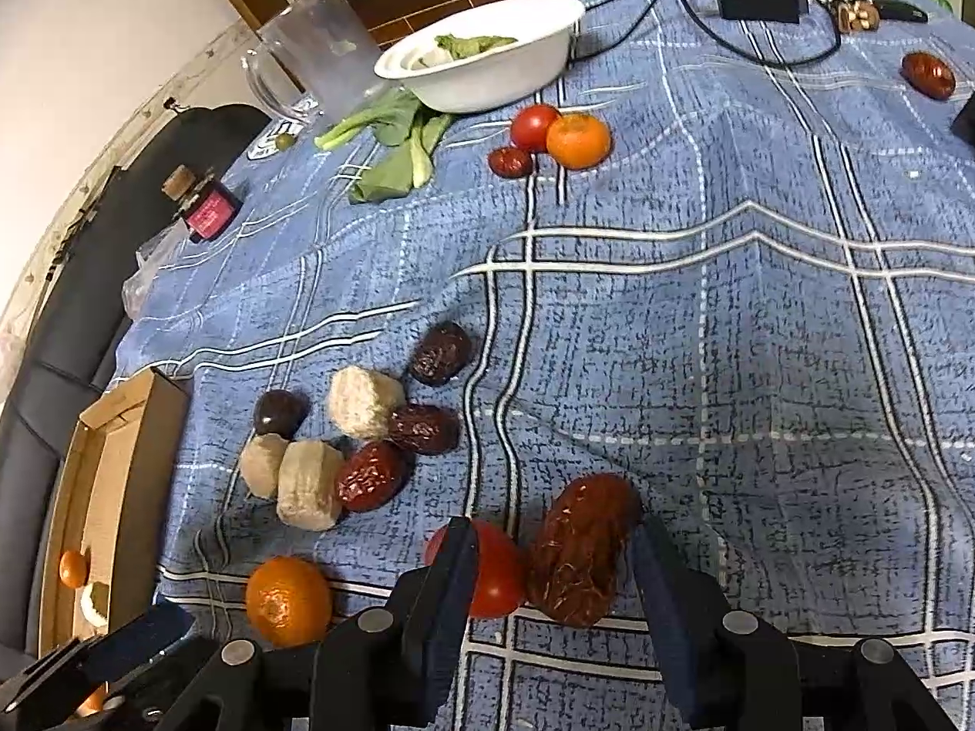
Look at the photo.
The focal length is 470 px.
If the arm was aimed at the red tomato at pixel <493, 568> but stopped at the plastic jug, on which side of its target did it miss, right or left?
left
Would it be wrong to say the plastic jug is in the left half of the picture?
no
